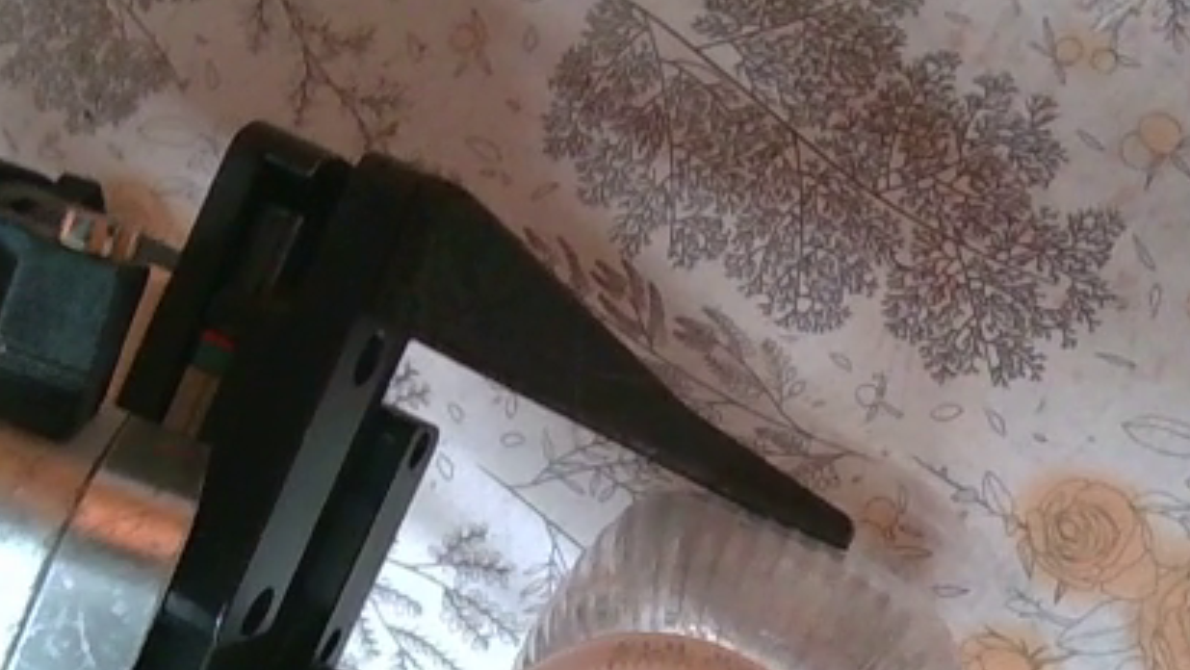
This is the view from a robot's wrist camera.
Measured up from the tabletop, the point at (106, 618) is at 8 in.
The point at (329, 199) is 6 in above the tabletop.
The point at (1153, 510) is 0 in above the tabletop.
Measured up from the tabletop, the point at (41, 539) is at 8 in.
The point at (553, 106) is 0 in above the tabletop.
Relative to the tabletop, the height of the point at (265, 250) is 6 in.
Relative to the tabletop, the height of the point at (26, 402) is 8 in.
